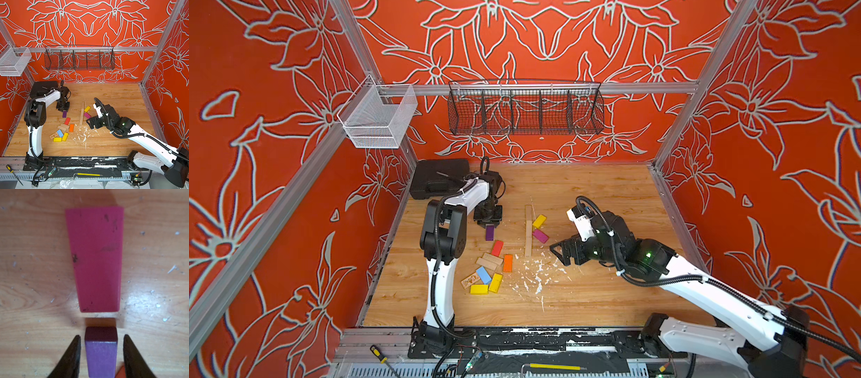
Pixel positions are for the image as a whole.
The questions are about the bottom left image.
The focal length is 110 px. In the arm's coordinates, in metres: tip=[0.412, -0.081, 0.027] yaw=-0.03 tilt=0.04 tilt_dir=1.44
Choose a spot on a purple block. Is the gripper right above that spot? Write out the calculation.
Purple block: at (101, 356)
Where the gripper would land: (101, 340)
Offset right in the picture ≈ -0.002 m
Offset up in the picture ≈ -0.011 m
Picture right, in the arm's axes = (cos(yaw), sin(yaw)) = (cos(-0.03), sin(-0.03)) = (1.000, -0.030)
Picture up, in the arm's axes = (-sin(yaw), cos(yaw)) = (0.030, 1.000)
Move = offset right × picture right + offset up × picture up = -0.002 × (1.000, -0.030) + (-0.011) × (0.030, 1.000) = (-0.002, -0.011) m
New position = tip + move = (0.412, -0.081) + (-0.002, -0.011) = (0.410, -0.092) m
Length of the move = √((-0.002)² + (-0.011)²) = 0.011 m
Lined up (within 0.02 m)? 0.011 < 0.02, so yes
